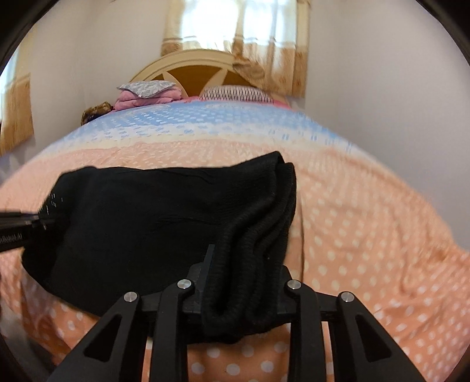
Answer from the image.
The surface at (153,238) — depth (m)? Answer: That's 0.116 m.
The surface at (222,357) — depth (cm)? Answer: Roughly 9.1 cm.
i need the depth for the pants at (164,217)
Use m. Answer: 0.123 m from the camera.
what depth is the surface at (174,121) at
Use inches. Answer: I'd estimate 23.7 in.
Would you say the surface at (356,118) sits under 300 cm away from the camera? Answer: Yes.
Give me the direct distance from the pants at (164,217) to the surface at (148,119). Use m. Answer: Around 0.740 m.
